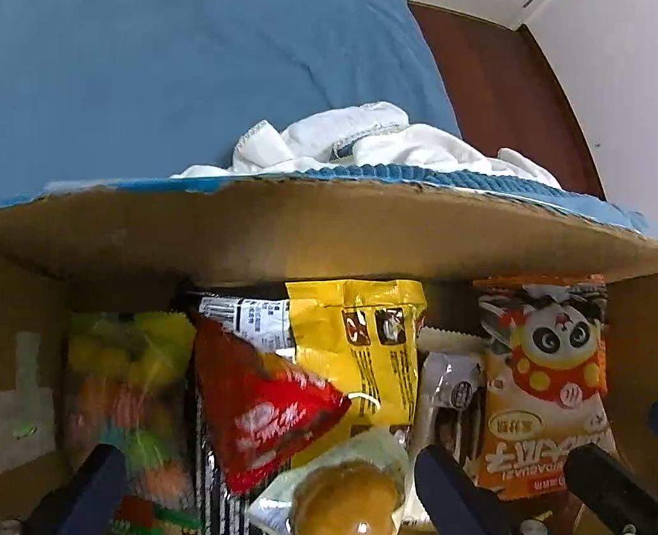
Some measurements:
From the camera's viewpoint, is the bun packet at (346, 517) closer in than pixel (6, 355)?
no
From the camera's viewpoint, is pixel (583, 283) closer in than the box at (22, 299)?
no
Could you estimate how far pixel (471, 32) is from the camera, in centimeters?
158.5 cm
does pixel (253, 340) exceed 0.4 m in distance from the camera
no
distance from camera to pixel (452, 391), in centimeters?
17.9 cm
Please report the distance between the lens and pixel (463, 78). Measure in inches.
57.5 in
